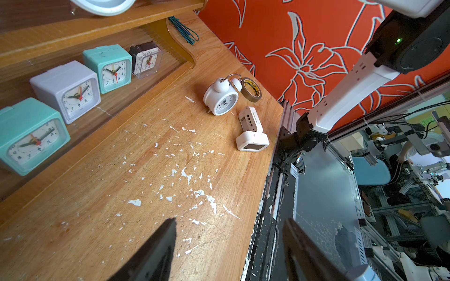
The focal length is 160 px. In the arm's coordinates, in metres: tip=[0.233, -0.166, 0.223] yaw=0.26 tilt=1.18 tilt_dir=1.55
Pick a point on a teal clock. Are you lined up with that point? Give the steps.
Teal clock: pixel (44, 135)
Spot straight below the gripper: (151, 244)
Error right in the image ≈ -0.154 m
Error up in the image ≈ 0.093 m
Image right, in the arm's axes = (cos(yaw), sin(yaw)) = (cos(0.26), sin(0.26)) = (0.966, 0.257)
Image up, in the arm's axes = (-sin(yaw), cos(yaw)) = (-0.257, 0.966)
Move = error right × image right + error up × image up = -0.154 × (0.966, 0.257) + 0.093 × (-0.257, 0.966) = (-0.173, 0.050) m
Target = tip + move = (0.233, -0.166) + (-0.173, 0.050) = (0.060, -0.116) m
Length of the move = √((-0.173)² + 0.050²) = 0.180 m
Lined up (within 0.02 m)? 0.180 ≥ 0.02, so no
